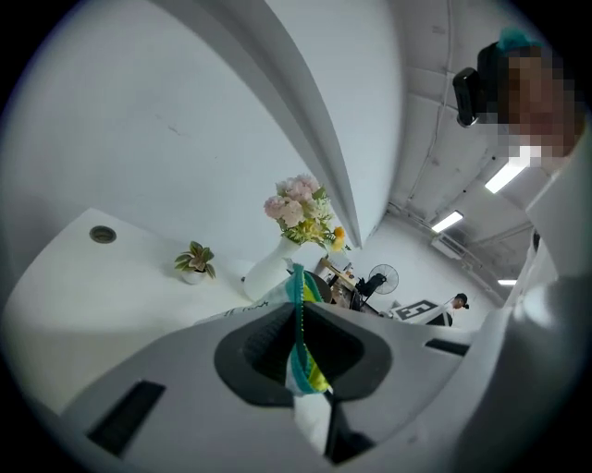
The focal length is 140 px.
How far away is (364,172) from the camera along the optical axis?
110.9cm

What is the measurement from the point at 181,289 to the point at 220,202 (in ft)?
1.325

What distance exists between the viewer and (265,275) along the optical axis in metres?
0.349

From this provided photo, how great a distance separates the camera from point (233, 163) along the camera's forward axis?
0.487m

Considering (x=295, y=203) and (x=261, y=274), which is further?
(x=261, y=274)

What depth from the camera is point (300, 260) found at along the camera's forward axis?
152.2 centimetres

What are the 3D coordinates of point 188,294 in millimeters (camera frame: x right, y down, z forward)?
(-232, 122, 239)

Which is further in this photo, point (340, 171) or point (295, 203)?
point (340, 171)

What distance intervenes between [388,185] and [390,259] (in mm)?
2693

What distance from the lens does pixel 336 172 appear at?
0.964 metres

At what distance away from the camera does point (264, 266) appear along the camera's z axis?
1.167ft

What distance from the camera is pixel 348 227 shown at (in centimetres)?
218.8

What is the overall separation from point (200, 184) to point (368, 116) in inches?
41.17

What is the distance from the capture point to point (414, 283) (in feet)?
11.661

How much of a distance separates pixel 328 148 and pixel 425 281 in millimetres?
5116

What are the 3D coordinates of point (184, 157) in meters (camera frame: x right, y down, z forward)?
(-0.371, -0.261, 0.346)

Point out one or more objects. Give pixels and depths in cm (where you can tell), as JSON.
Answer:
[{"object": "pencil pouch", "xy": [298, 296]}, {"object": "small potted plant", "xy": [196, 260], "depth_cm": 25.2}, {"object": "round grommet", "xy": [103, 234]}]

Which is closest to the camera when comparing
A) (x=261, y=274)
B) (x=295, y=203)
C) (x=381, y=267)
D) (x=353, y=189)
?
(x=295, y=203)
